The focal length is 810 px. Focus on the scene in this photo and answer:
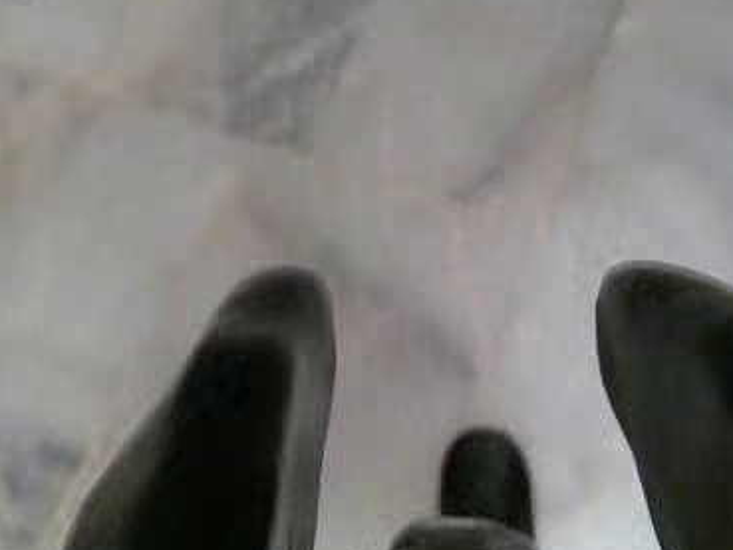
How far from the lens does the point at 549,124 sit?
638 millimetres

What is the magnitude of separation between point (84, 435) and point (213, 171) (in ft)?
0.831

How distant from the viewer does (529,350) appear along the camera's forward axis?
62.4 centimetres

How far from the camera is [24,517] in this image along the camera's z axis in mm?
688

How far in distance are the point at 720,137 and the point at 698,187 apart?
0.043 metres

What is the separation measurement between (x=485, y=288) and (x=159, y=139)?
0.316m

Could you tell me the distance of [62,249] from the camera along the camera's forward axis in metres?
0.708

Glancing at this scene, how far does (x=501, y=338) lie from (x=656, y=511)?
1.791ft

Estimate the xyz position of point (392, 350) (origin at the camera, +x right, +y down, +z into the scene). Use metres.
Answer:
(0.020, 0.060, 0.643)

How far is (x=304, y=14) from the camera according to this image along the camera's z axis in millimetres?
686

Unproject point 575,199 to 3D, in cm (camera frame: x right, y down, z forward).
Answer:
(16.6, -6.1, 62.9)

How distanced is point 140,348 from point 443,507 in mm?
288

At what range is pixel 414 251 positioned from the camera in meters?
0.647

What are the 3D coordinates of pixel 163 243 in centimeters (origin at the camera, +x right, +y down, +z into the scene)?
(-17.7, -2.9, 68.8)

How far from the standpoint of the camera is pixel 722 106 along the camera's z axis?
617 millimetres

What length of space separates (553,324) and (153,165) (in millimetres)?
370

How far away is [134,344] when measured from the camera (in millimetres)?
683

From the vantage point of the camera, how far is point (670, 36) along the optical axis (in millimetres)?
628
